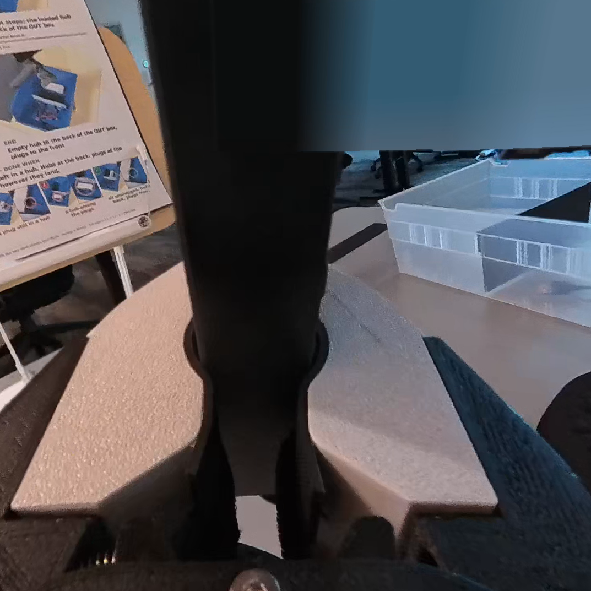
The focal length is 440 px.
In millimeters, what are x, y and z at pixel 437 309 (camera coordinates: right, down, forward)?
(154, 16, 504)

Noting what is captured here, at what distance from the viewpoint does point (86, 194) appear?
450 millimetres

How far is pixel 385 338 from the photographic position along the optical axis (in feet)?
0.311

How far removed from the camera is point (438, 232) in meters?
0.518

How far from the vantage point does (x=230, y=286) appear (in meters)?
0.072

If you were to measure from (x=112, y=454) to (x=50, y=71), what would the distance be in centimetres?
50.1

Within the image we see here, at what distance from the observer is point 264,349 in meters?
0.082

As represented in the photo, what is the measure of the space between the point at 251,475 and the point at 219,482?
0.052ft

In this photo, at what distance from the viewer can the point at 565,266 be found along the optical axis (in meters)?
0.408

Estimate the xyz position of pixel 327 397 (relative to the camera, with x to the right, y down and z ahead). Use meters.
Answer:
(0.006, 0.018, 0.080)

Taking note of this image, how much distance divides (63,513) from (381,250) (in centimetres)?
67.1

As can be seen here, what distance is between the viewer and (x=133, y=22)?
4.513m

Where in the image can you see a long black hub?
[223,50]

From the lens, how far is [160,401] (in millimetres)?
77
